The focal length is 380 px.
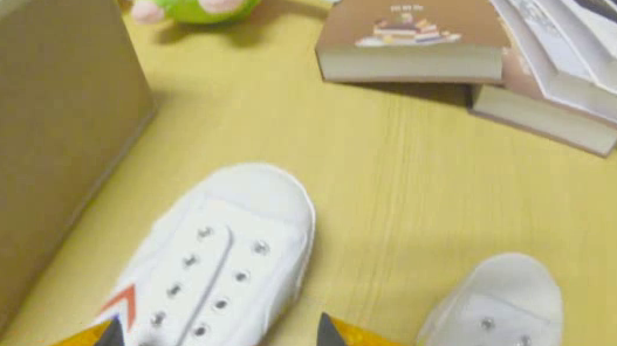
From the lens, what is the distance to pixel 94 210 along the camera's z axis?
0.850 feet

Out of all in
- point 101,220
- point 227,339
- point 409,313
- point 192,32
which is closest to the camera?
point 227,339

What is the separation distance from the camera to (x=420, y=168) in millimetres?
289

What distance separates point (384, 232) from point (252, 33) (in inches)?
11.66

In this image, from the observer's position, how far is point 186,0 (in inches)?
13.09

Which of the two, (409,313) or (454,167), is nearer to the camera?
(409,313)

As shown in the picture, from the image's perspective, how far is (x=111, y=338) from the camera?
113 millimetres

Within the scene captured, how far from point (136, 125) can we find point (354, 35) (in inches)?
8.45

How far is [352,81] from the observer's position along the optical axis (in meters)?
0.339

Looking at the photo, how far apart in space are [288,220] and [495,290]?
122mm

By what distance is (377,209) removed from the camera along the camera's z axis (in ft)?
0.876

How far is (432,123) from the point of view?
0.319 metres

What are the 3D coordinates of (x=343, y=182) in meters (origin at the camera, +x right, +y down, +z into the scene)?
(0.026, 0.008, 0.281)

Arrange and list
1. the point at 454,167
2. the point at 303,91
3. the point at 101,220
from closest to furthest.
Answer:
the point at 101,220, the point at 454,167, the point at 303,91

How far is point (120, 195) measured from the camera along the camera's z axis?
269 millimetres

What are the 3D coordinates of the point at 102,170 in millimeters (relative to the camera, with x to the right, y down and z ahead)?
(-162, -3, 273)

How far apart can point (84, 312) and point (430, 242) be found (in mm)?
240

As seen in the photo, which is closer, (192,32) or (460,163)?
(460,163)

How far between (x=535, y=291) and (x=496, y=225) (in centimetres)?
9.1

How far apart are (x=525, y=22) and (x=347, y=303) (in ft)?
1.220

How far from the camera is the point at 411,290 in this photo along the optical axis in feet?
0.760

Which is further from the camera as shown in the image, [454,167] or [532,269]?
[454,167]

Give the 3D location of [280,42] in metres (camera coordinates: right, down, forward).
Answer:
(-0.025, -0.163, 0.397)
